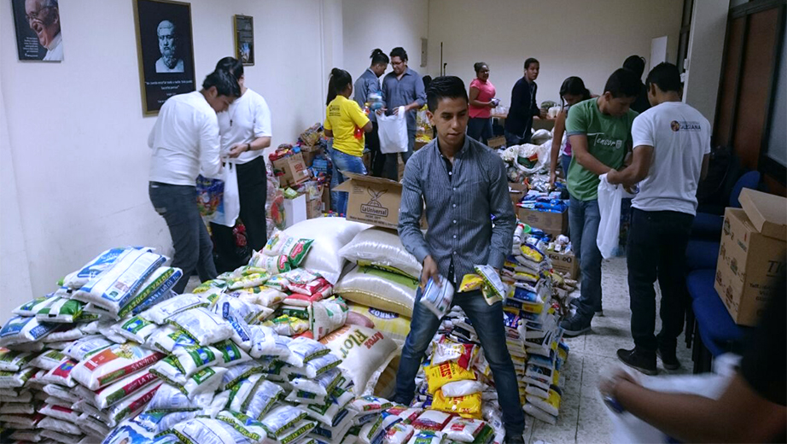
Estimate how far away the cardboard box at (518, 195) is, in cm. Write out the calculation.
Edges: (514, 182), (514, 206)
True size ≈ 24.2 cm
Apparent size = 206 - 182 = 24 px
Focal length ≈ 560 px
Distance from the camera = focal length · true size / apparent size = 560 · 24.2 / 24 = 564.7 cm
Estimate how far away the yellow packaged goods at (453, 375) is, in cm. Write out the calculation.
Edges: (427, 388), (474, 372)
True size ≈ 23.4 cm
Apparent size = √((474 - 427)² + (388 - 372)²) = 50 px
Distance from the camera = focal length · true size / apparent size = 560 · 23.4 / 50 = 262.1 cm
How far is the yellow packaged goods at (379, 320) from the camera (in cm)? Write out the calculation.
Edges: (348, 304), (408, 332)
True size ≈ 36.0 cm
Apparent size = √((408 - 348)² + (332 - 304)²) = 66 px
Distance from the camera = focal length · true size / apparent size = 560 · 36.0 / 66 = 305.5 cm
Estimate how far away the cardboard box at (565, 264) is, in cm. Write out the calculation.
Edges: (550, 262), (578, 262)
True size ≈ 21.0 cm
Apparent size = 578 - 550 = 28 px
Distance from the camera = focal length · true size / apparent size = 560 · 21.0 / 28 = 420.0 cm
